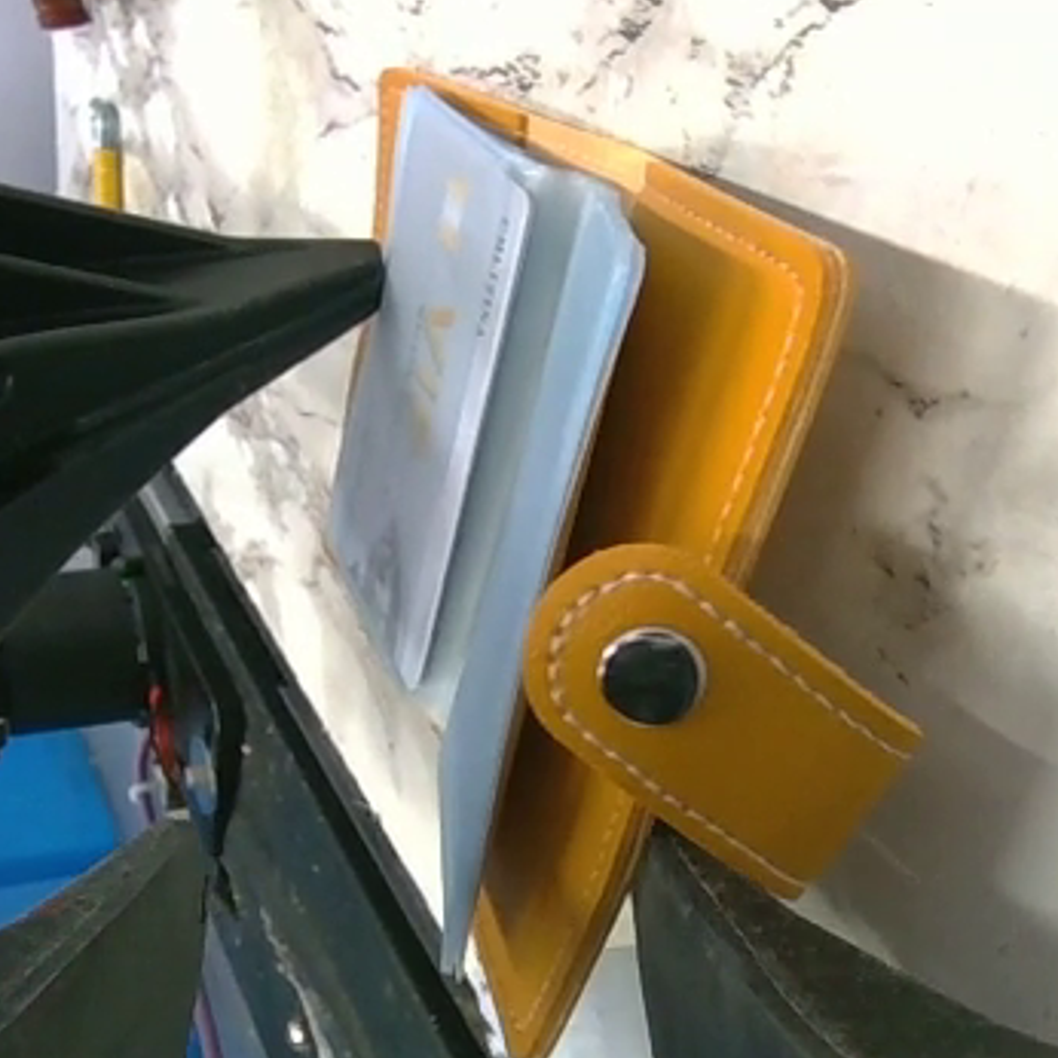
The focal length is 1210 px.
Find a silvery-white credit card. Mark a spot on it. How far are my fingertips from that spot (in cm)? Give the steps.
Where the fingertips would meet: pixel (414, 844), depth ≈ 14.9 cm
Silvery-white credit card: pixel (460, 206), depth ≈ 18.3 cm
Ahead = object depth − fingertip depth = 18.3 − 14.9 = 3.4 cm
Right of the fingertips ≈ 0.6 cm
Down from the fingertips ≈ -9.3 cm
Distance = √(ahead² + right² + down²) = √(3.4² + 0.6² + (-9.3)²) = 9.9 cm
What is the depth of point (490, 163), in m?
0.170
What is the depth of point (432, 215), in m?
0.197
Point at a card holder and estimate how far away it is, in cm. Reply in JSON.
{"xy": [683, 707], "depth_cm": 11.4}
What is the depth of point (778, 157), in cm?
14.3
